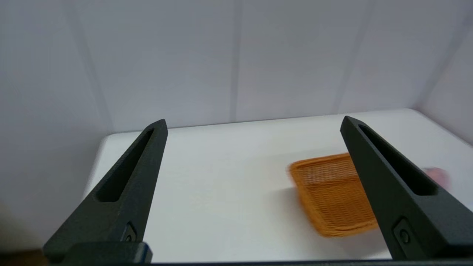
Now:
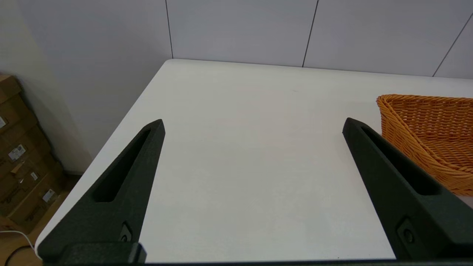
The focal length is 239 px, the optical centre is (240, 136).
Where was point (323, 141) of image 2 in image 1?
[254, 206]
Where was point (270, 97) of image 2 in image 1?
[208, 167]
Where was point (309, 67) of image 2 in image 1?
[237, 121]
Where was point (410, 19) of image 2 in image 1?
[309, 81]
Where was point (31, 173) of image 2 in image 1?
out of view
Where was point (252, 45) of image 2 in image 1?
[185, 115]
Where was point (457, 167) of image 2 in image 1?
[338, 231]
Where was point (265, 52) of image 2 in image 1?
[198, 118]
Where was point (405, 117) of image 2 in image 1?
[311, 174]
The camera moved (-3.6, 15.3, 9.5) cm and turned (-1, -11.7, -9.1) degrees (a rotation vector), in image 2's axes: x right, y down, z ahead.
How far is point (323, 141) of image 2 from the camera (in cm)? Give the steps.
Match in image 1: (254, 206)
Lens distortion: small
Corrected for the turn = (254, 206) rotated by (1, 11.7, 9.1) degrees = (292, 209)
Parallax in y = 209 − 141 = 68 px
Pixels from centre = 209 − 136 = 73 px
Depth = (focal length × move down − pixels from centre × move ahead) ÷ parallax = (239 × 15.3 − 73 × 9.5) ÷ 68 = (3656.7 − 693.5) ÷ 68 = 2963.2 ÷ 68 = 43.6 cm
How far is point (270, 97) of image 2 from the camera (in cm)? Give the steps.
Match in image 1: (208, 167)
Lens distortion: small
Corrected for the turn = (208, 167) rotated by (1, 11.7, 9.1) degrees = (253, 161)
Parallax in y = 161 − 97 = 64 px
Pixels from centre = 161 − 136 = 25 px
Depth = (focal length × move down − pixels from centre × move ahead) ÷ parallax = (239 × 15.3 − 25 × 9.5) ÷ 64 = (3656.7 − 237.5) ÷ 64 = 3419.2 ÷ 64 = 53.4 cm
